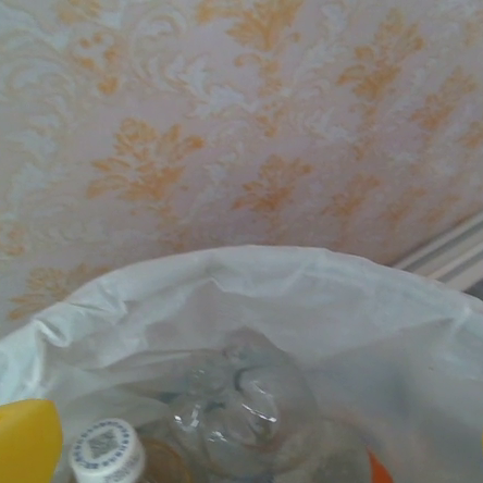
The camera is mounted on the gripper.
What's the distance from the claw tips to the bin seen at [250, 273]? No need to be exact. 89 millimetres
